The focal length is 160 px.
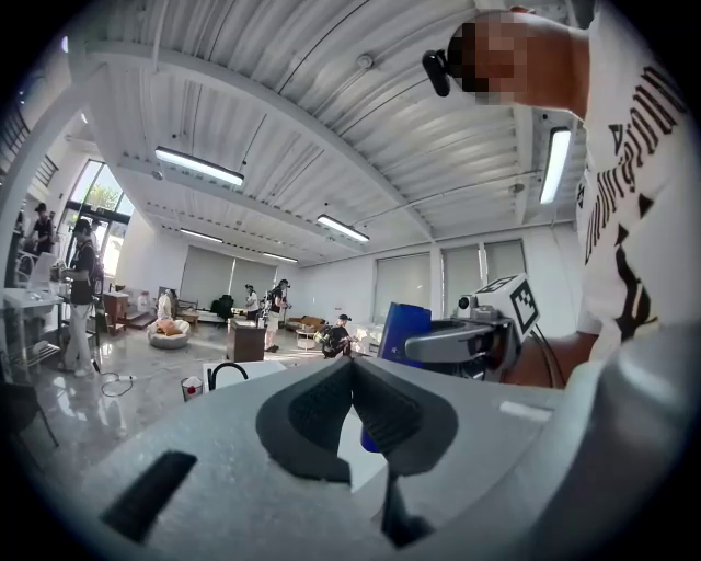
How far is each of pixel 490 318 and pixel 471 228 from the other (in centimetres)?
365.0

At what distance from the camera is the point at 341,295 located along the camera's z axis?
5073 millimetres

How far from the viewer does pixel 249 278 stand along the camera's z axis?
5143 mm

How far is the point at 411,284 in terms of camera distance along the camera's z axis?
152.82 inches

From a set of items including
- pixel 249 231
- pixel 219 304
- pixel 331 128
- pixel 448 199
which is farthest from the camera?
pixel 219 304

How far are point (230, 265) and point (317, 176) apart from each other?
15.805 feet

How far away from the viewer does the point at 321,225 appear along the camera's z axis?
11.754 feet

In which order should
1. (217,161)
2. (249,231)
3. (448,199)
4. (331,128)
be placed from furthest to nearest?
(249,231)
(448,199)
(217,161)
(331,128)

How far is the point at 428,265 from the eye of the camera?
365.7 centimetres

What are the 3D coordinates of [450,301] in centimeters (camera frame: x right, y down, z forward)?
(213.1, 53.9, 321.1)

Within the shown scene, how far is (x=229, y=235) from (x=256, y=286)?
1907 millimetres

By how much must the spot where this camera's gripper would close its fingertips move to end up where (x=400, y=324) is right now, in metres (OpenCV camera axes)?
(0.043, -0.004, 0.053)

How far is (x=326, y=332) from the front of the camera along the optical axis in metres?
3.18

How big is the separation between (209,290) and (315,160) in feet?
18.03

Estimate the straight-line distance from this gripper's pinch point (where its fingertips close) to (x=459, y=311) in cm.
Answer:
16.4

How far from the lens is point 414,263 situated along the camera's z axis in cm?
391.7

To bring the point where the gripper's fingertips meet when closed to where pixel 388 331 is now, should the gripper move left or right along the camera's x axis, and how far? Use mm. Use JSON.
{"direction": "right", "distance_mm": 31}

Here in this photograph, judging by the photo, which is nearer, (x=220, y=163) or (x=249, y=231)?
(x=220, y=163)

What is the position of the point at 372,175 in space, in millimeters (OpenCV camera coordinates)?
(268, -1246, 1843)

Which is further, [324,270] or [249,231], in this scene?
[324,270]

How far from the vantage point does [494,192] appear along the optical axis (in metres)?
1.85

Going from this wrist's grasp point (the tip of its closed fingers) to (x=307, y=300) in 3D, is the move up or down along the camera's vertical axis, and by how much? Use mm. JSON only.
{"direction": "down", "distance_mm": 807}

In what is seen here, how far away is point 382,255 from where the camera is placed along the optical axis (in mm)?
4450

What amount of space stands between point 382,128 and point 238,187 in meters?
2.40

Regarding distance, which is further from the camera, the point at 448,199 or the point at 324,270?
the point at 324,270

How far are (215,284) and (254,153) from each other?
492.3 cm

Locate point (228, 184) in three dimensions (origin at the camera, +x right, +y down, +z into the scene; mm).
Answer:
(-2040, -1535, 2162)
